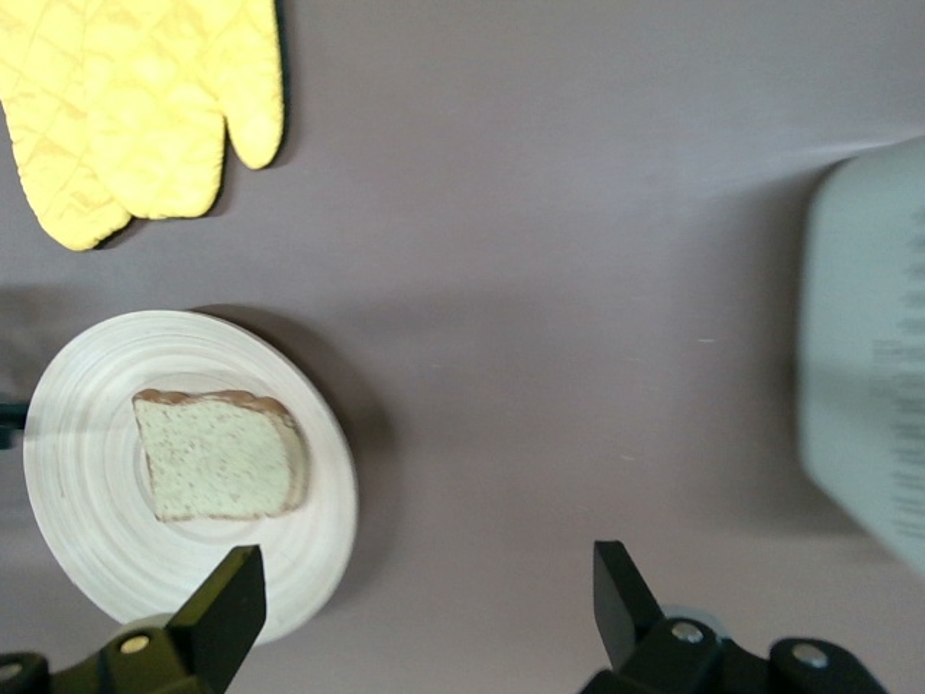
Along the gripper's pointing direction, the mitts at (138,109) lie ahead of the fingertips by 282 millimeters.
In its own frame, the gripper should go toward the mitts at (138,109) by 234 millimeters to the left and 210 millimeters up.
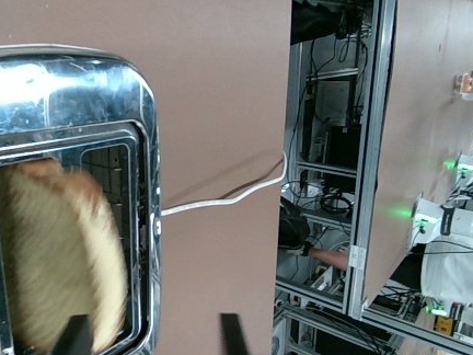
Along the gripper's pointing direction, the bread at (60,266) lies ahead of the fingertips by 50 millimeters.
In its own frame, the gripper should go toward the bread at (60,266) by 50 millimeters to the left and 11 millimeters up.
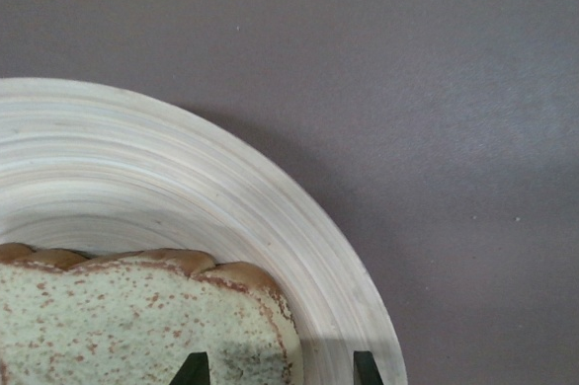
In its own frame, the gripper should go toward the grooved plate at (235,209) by 17 millimeters to the left and 69 millimeters up.
